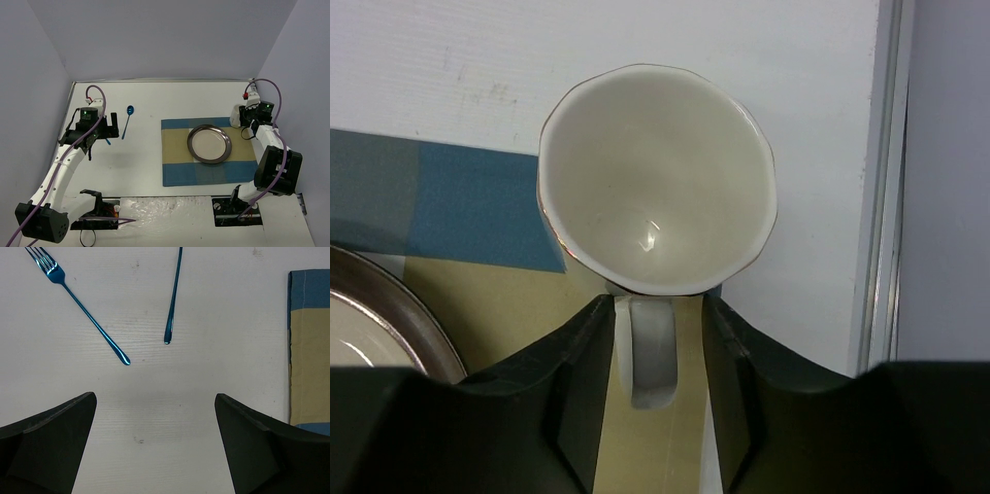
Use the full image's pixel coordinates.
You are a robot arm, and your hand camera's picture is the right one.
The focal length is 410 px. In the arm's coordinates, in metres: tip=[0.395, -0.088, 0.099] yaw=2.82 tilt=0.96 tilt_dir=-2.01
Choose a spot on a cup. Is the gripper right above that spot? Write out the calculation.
Cup: at (658, 185)
Spot straight below the gripper: (656, 302)
Error right in the picture: about 0.002 m
Error up in the picture: about 0.047 m
Picture right, in the arm's axes = (cos(yaw), sin(yaw)) = (cos(2.82), sin(2.82)) = (-0.949, 0.316)
Picture up, in the arm's axes = (-sin(yaw), cos(yaw)) = (-0.316, -0.949)
Move = error right * picture right + error up * picture up = 0.002 * (-0.949, 0.316) + 0.047 * (-0.316, -0.949) = (-0.017, -0.044) m
Target = tip + move = (0.395, -0.088) + (-0.017, -0.044) = (0.378, -0.132) m
Length of the move = sqrt((-0.017)^2 + (-0.044)^2) = 0.047 m
Lined up (within 0.02 m)? 0.047 >= 0.02, so no
